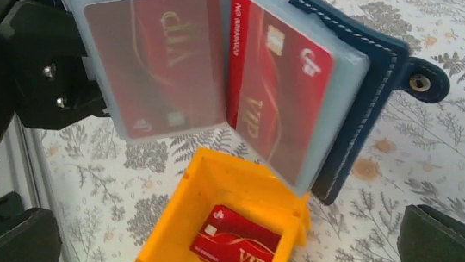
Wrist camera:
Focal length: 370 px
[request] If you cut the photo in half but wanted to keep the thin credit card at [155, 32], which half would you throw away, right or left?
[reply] right
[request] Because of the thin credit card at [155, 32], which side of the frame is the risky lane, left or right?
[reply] left
